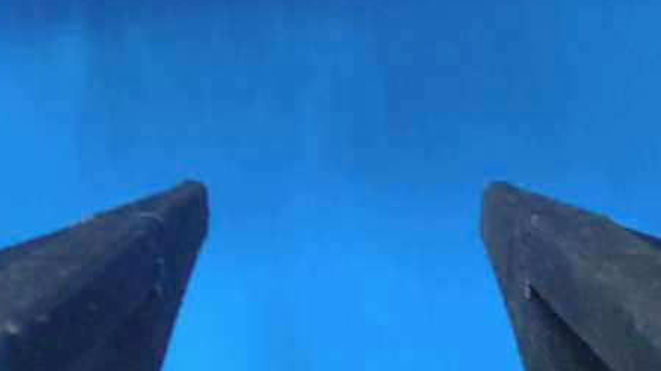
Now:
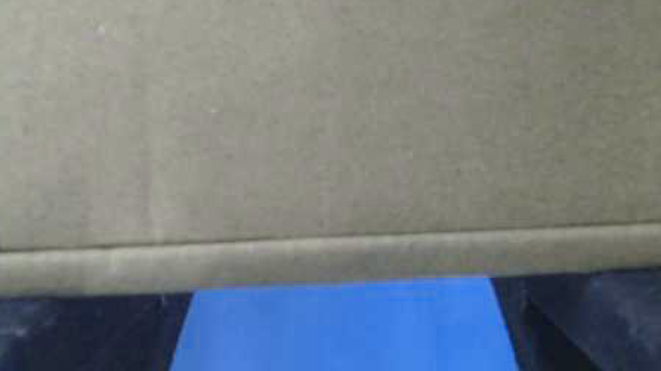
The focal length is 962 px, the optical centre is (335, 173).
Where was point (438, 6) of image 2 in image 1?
out of view
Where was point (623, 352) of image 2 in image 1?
on the gripper
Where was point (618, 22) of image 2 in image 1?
out of view
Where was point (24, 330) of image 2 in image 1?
on the gripper
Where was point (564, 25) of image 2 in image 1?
out of view
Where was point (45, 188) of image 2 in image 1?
out of view
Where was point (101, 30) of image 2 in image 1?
out of view
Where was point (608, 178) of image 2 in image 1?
out of view
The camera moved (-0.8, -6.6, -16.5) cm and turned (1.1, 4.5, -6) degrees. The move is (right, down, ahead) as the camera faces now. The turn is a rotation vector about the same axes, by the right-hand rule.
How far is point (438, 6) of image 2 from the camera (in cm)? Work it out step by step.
Same point in image 1: out of view, so can't triangulate
Depth by eye: about 8.8 cm
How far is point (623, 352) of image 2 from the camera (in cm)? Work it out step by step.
Same point in image 1: it moves with the camera, so can't triangulate
Depth by eye: about 9.6 cm
